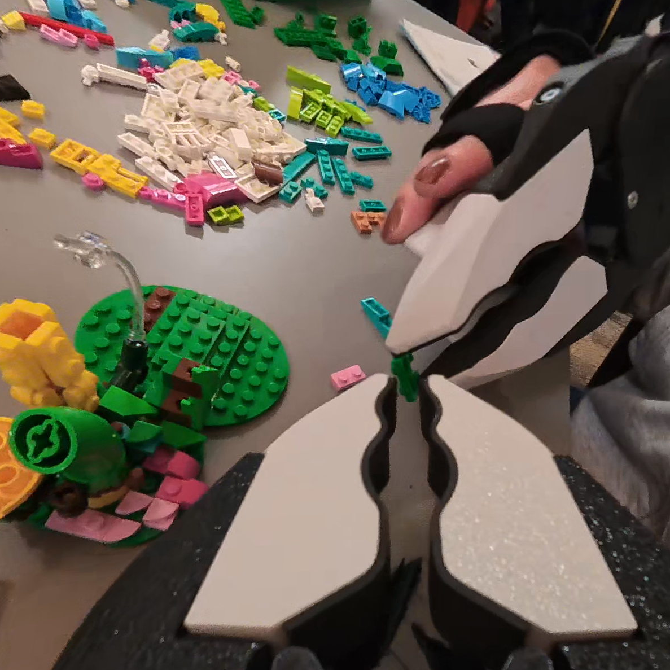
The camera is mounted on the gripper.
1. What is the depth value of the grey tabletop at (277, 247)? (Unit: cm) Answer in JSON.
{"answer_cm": 26.4}
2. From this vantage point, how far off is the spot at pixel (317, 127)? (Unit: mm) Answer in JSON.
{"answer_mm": 361}
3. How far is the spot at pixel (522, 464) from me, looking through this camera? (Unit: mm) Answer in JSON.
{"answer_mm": 84}
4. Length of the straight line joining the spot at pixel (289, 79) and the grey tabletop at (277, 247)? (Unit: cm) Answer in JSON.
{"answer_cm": 19.2}
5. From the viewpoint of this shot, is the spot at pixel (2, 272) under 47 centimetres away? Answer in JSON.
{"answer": true}
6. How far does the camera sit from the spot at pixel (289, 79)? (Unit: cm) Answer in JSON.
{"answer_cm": 39.3}
